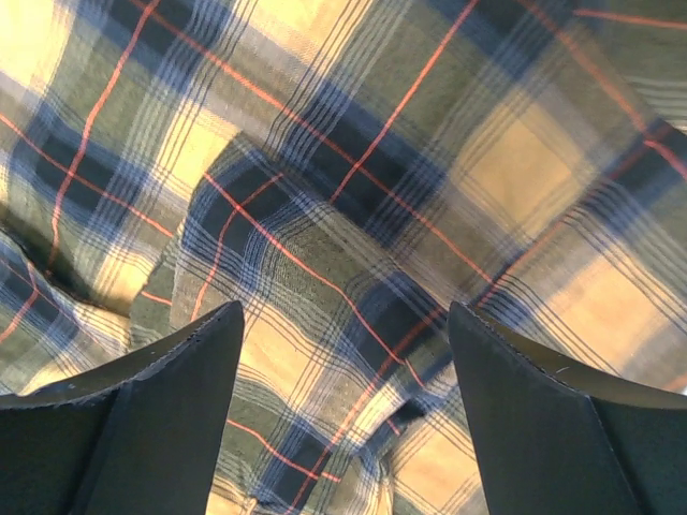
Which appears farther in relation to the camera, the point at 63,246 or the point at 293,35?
the point at 63,246

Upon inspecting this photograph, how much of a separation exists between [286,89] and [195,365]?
155 millimetres

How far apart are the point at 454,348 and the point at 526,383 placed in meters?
0.060

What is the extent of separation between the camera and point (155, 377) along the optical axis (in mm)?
85

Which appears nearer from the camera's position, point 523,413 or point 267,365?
point 523,413

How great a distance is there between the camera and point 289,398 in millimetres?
252

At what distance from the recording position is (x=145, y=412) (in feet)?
0.264

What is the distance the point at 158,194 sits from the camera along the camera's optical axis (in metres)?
0.248

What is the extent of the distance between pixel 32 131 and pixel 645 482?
31.3cm

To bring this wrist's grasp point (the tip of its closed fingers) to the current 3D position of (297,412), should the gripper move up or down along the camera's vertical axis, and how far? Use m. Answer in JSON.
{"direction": "down", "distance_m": 0.078}

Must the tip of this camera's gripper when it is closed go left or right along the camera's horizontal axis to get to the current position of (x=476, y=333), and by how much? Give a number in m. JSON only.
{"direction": "right", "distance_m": 0.038}

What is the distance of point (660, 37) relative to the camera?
17.7cm

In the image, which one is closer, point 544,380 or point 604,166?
point 544,380

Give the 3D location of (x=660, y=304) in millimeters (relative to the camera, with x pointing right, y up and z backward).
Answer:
(157, -25, -208)

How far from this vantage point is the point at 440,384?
0.234 metres

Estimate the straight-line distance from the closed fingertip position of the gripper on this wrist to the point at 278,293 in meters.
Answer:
0.078

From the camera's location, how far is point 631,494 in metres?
0.059

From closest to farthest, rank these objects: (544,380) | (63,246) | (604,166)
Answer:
(544,380) < (604,166) < (63,246)

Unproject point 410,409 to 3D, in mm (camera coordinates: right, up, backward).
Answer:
(37, -88, -239)

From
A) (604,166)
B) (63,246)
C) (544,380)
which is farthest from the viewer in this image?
(63,246)

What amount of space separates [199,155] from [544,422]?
21.5 cm

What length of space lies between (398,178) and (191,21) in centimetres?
13.0

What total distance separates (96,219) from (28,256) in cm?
6.2

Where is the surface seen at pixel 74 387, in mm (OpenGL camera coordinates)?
(-49, -24, -76)

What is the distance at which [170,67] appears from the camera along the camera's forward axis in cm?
22.2

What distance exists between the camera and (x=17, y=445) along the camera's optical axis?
2.13 inches

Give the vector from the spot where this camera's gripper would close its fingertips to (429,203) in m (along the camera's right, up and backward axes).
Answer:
(0.043, 0.042, -0.065)
